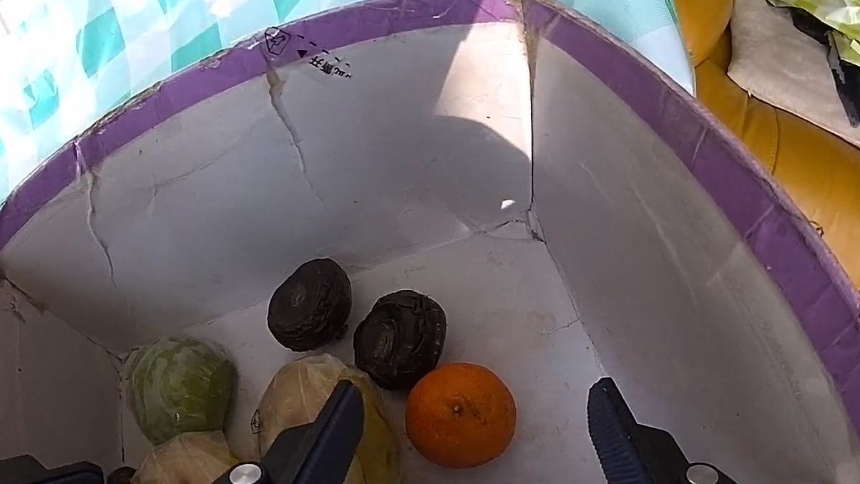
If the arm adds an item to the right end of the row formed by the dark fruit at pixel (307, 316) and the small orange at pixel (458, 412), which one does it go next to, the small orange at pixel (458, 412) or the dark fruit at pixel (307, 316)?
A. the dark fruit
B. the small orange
B
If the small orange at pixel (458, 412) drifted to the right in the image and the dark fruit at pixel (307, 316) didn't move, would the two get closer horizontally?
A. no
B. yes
A
